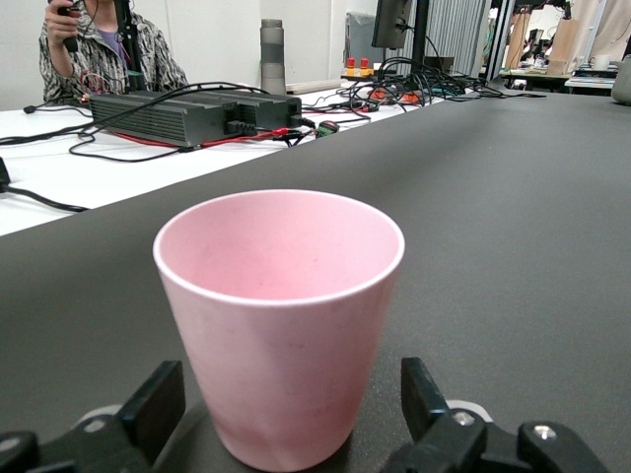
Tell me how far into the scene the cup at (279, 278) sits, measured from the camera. 16 cm
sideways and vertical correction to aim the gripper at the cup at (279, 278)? left: 1 cm and up: 5 cm
